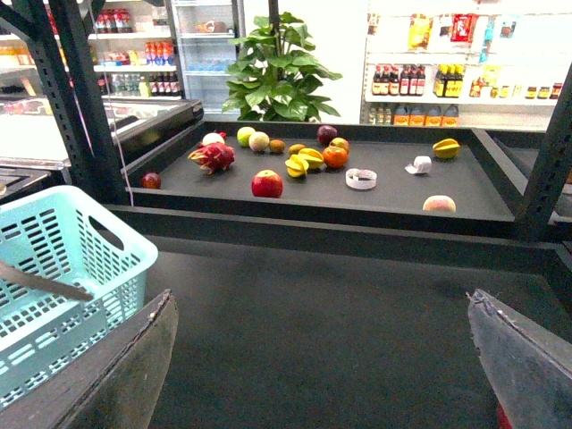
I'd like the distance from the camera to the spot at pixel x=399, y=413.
511 mm.
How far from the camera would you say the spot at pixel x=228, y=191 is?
1162 mm.
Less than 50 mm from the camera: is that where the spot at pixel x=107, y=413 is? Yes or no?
No.
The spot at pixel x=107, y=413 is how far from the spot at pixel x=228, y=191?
1111 mm.
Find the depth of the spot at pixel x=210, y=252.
857 mm.
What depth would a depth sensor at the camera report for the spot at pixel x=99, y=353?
74 mm.
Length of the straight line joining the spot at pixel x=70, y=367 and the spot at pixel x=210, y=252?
803 mm.
